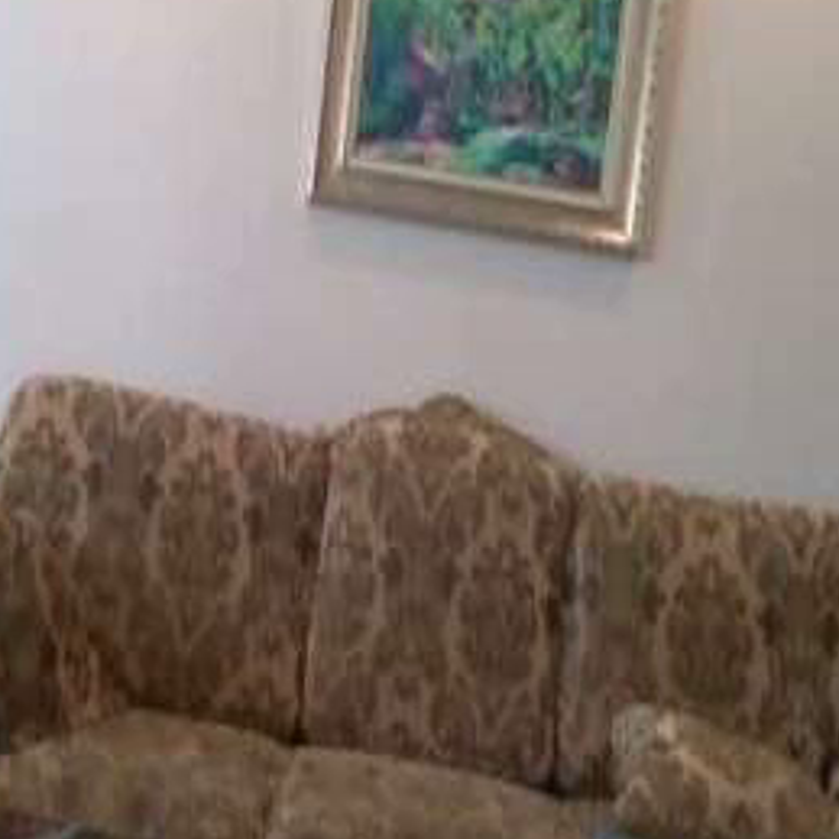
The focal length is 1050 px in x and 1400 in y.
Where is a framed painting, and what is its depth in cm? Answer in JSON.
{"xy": [497, 34], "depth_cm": 247.8}
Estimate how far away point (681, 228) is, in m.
2.471
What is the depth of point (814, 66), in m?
2.430
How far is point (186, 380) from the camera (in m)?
2.578
